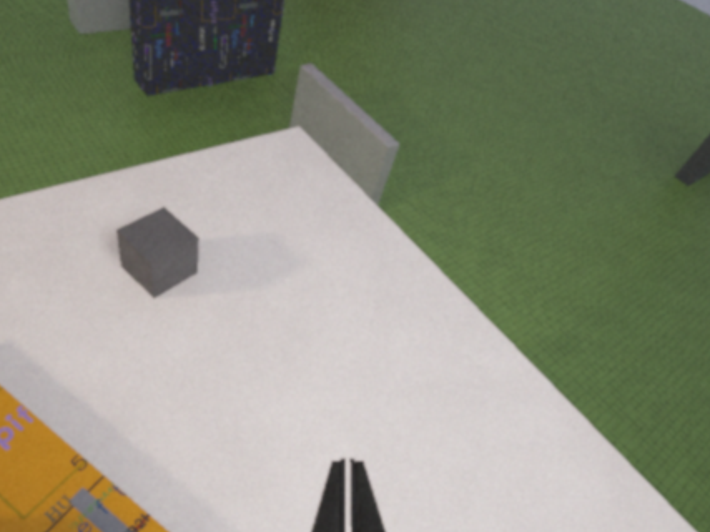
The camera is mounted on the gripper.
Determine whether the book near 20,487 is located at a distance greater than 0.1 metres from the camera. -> Yep
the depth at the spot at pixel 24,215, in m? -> 0.438 metres
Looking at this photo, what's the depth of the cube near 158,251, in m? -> 0.393 metres
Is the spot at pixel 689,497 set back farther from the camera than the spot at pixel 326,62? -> Nope
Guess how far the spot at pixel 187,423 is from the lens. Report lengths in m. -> 0.359 metres
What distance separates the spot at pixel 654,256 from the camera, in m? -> 1.767 metres
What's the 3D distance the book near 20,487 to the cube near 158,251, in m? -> 0.169 metres
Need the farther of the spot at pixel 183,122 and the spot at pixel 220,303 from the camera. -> The spot at pixel 183,122
